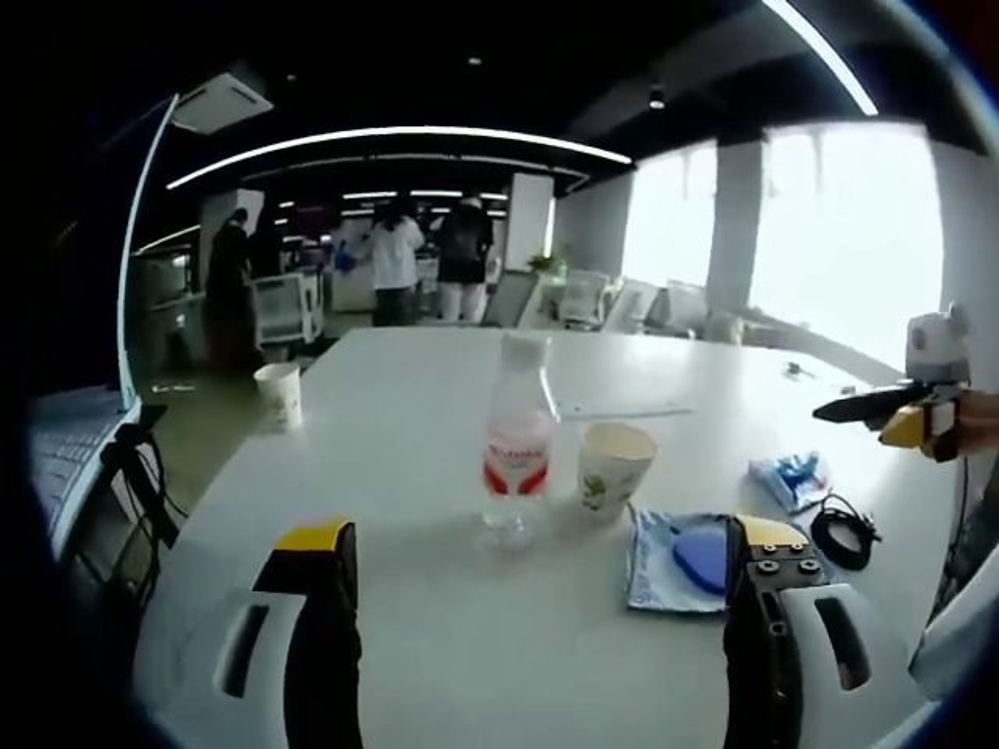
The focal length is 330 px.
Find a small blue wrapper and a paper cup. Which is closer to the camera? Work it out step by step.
Small blue wrapper: at (789, 476), depth ≈ 32.3 cm
Paper cup: at (614, 465), depth ≈ 26.1 cm
Depths: 26.1 < 32.3
Closer to the camera: paper cup
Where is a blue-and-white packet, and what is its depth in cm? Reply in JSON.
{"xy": [675, 559], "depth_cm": 24.1}
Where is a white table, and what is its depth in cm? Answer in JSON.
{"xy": [422, 390], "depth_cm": 54.2}
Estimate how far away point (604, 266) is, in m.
4.69
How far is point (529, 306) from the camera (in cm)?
328.7
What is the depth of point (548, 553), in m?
0.26
